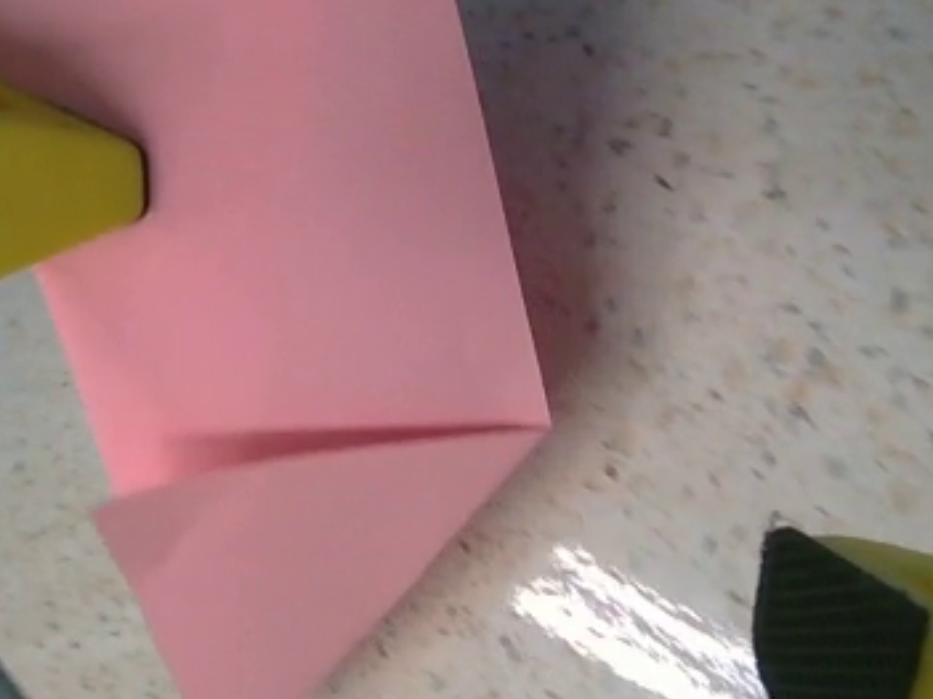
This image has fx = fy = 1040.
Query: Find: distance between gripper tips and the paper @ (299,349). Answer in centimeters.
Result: 10.3 cm
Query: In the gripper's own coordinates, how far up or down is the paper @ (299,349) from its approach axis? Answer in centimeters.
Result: down: 3.9 cm
